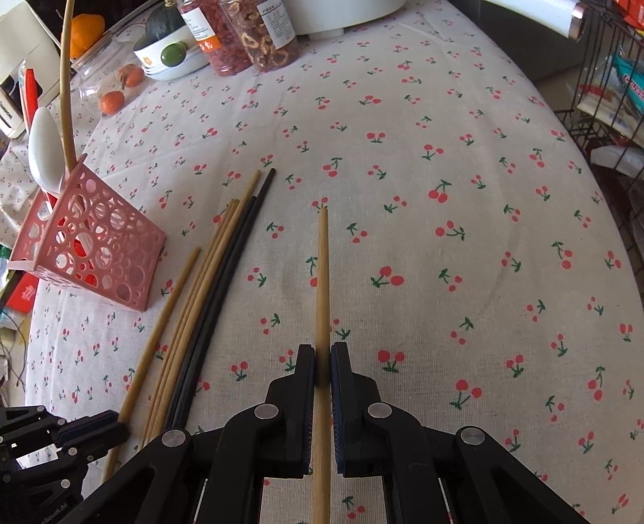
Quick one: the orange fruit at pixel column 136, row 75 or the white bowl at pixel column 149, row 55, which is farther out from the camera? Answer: the orange fruit
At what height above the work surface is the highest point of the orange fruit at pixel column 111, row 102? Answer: roughly 1.7 inches
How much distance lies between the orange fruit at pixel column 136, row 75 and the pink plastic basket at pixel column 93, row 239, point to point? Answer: roughly 16.2 inches
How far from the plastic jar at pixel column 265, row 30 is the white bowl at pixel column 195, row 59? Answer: roughly 5.2 inches
